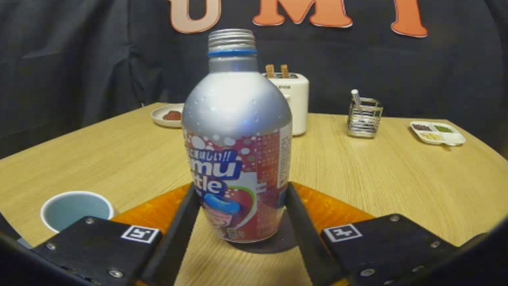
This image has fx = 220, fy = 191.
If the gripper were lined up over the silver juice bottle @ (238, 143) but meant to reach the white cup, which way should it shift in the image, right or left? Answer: left
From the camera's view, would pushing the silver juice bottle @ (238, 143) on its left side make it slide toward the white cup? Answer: no
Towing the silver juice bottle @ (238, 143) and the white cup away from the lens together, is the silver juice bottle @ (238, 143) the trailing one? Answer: yes
